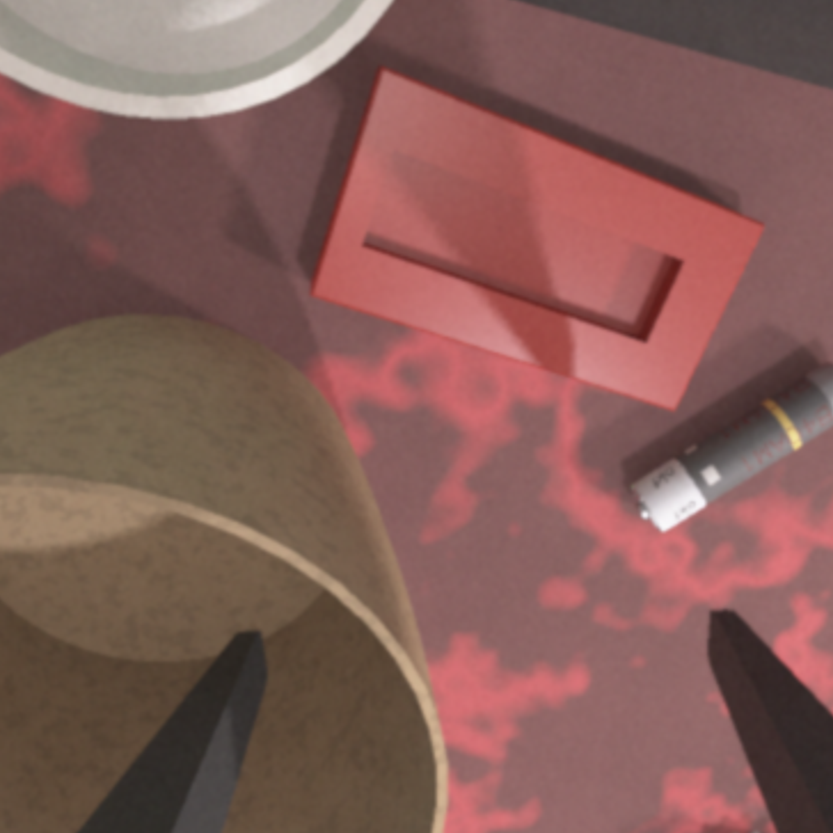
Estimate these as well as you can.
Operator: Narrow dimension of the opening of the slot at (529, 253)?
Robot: 1.5 centimeters.
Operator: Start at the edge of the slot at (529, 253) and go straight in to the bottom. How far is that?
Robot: 0.4 centimeters.
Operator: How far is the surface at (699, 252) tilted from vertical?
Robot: 90°.
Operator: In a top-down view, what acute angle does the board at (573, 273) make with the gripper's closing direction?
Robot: 23°.
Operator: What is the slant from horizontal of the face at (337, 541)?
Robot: 88°.
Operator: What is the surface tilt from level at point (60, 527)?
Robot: 0°.
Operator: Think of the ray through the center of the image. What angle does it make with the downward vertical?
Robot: 24°.
